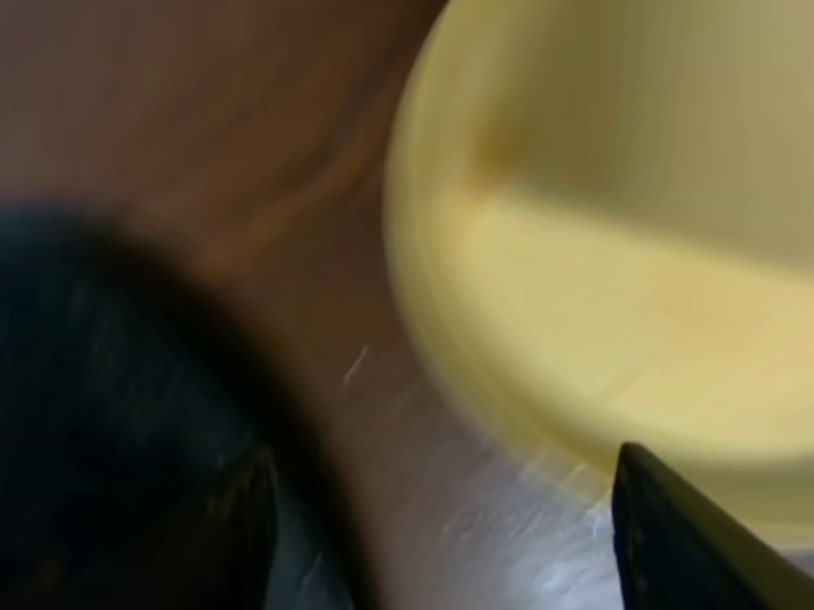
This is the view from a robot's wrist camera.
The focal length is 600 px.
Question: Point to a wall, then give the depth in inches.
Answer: I can't see the wall here.

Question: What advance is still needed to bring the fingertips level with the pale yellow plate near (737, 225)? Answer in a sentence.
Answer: The approach depth from the fingertips to the pale yellow plate near (737, 225) is about 3.5 inches.

